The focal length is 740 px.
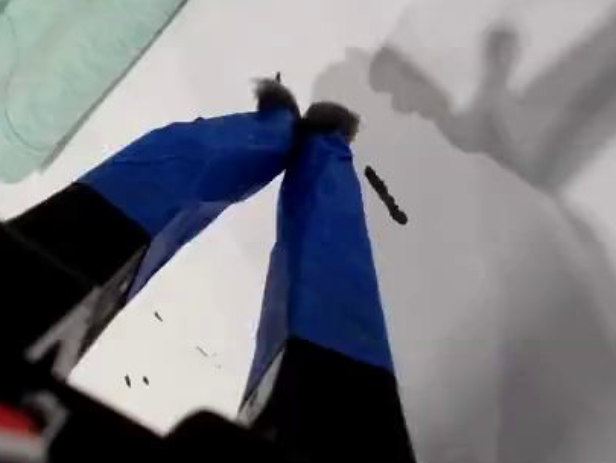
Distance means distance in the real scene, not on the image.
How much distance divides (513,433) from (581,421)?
0.053ft

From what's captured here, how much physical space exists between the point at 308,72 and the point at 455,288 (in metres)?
0.059

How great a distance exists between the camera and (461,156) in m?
0.154

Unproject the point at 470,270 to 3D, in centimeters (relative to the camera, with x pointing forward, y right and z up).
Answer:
(16.1, 3.5, -0.8)

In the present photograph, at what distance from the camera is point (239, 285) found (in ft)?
0.674

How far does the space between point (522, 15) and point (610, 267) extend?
1.97 inches

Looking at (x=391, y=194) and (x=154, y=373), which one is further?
(x=154, y=373)

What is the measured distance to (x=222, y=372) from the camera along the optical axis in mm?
219

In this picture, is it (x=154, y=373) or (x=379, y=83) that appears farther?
(x=154, y=373)

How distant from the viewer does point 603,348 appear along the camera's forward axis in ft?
0.489

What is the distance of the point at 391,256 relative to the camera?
0.565 ft

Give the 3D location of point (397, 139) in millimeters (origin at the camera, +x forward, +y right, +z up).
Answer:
(162, 19, 20)

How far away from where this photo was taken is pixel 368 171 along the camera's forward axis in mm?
168

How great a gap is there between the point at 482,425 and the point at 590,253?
0.050 m

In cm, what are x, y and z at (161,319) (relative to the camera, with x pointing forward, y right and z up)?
(22.9, -4.5, -2.7)

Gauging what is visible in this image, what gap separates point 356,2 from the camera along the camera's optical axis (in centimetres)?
15.7

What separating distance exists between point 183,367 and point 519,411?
0.345 ft

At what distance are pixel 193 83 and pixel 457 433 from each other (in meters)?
0.108

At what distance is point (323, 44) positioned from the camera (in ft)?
0.541

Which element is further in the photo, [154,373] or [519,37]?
[154,373]

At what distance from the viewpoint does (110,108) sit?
0.217m
